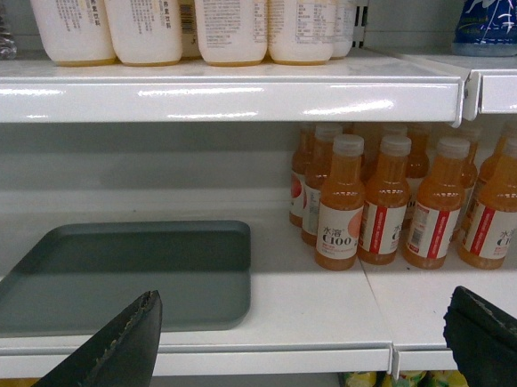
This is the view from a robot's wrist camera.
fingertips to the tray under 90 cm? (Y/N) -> Y
